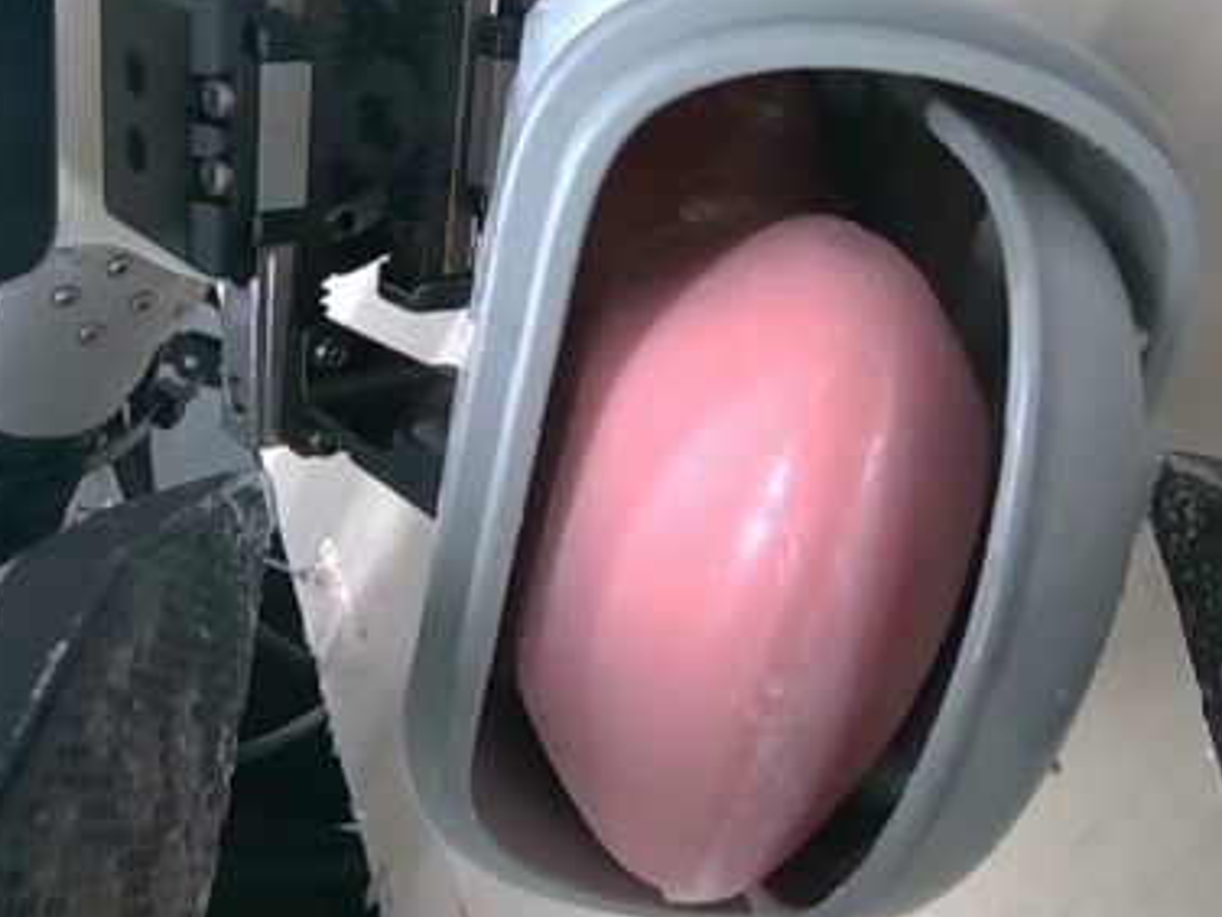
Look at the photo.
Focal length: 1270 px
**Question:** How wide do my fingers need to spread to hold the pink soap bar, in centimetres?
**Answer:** 2.4

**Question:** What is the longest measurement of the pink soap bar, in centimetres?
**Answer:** 4.0

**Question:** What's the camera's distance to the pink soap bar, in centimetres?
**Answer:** 6.6

